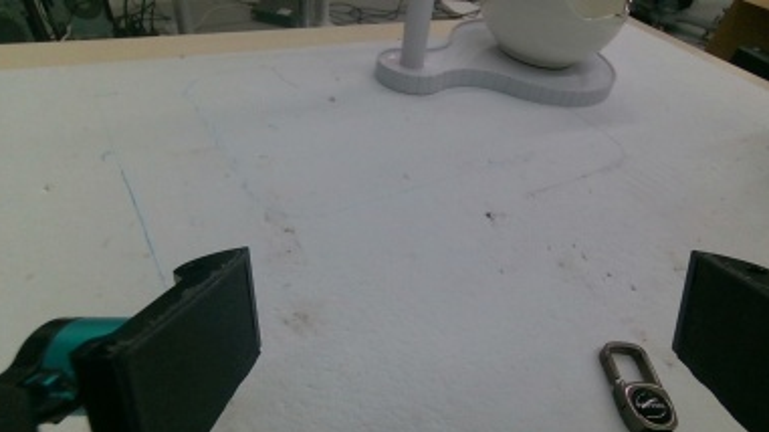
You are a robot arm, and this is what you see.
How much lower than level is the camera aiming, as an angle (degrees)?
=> 41 degrees
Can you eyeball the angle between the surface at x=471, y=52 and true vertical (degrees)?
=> 88 degrees
